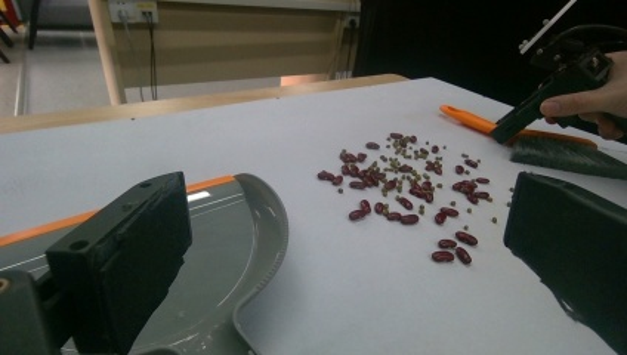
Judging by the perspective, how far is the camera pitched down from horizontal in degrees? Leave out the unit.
32
